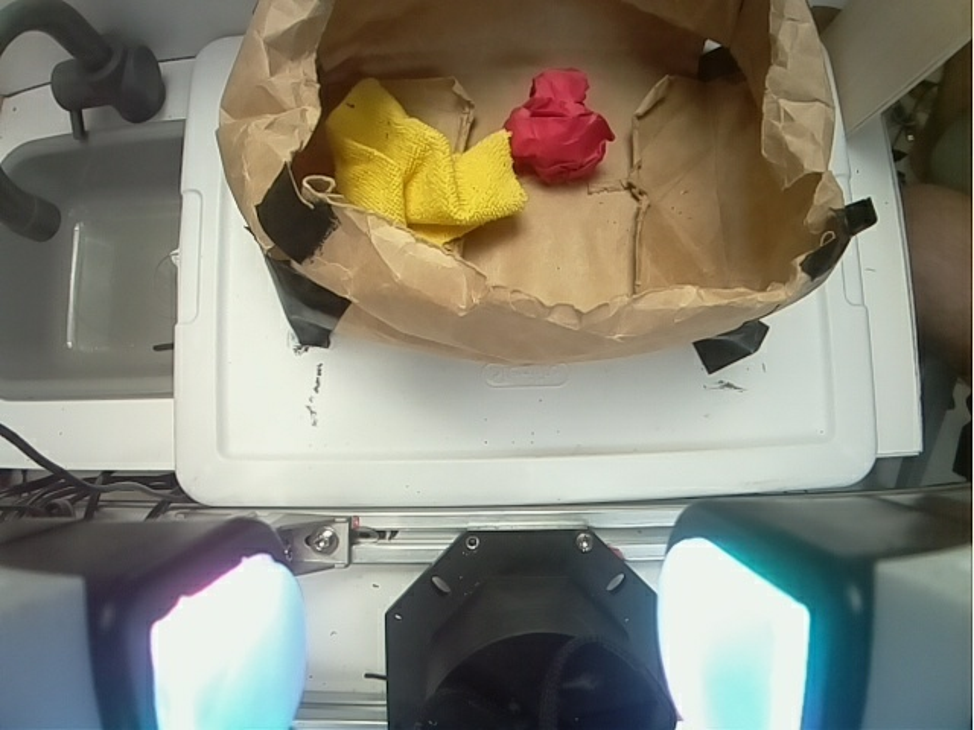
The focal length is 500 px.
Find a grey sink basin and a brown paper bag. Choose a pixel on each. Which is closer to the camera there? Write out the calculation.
Grey sink basin: at (89, 292), depth ≈ 33.1 cm
Brown paper bag: at (705, 227), depth ≈ 29.4 cm
Compare the depths: 29.4 < 33.1
Closer: brown paper bag
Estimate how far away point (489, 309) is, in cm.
16.4
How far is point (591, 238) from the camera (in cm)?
29.7
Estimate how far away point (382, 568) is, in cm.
28.5
